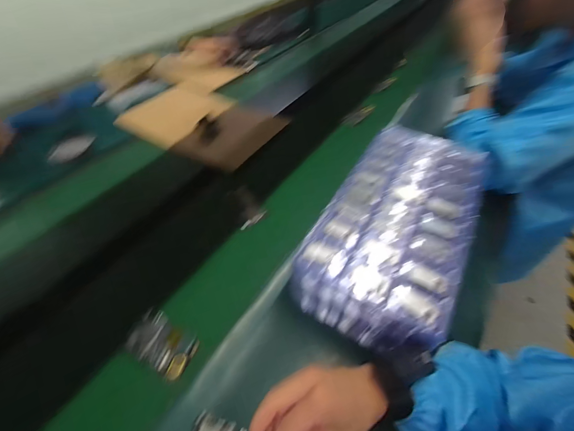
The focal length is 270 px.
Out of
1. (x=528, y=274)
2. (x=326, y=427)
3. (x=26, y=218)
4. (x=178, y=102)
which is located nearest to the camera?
(x=326, y=427)

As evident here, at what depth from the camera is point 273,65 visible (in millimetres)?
1192

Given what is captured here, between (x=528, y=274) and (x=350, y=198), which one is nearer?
(x=350, y=198)

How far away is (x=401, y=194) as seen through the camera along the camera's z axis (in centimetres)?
46.3

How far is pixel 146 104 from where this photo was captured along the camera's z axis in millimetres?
882

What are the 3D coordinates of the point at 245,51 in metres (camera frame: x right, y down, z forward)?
(-0.187, -0.743, 1.238)

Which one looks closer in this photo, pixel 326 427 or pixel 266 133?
pixel 326 427

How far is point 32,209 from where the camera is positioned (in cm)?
65.7

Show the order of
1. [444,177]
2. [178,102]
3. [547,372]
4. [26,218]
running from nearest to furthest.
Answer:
[547,372], [444,177], [26,218], [178,102]

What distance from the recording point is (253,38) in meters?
1.295

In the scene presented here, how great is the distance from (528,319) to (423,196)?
1188 millimetres

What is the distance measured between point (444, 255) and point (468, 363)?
141mm

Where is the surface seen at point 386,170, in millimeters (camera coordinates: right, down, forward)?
(179, -80, 491)

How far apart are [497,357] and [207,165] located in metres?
0.729

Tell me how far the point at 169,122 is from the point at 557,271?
1.526 metres

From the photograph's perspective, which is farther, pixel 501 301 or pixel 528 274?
pixel 501 301

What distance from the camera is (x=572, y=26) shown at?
0.591m

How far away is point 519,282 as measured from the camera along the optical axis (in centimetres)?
110.7

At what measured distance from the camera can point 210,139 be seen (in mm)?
816

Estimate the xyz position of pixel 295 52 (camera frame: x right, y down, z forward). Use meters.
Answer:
(0.040, -0.779, 1.304)

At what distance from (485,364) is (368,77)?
1.217m

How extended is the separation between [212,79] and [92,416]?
108.8 cm

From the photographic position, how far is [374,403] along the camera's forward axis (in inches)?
11.78
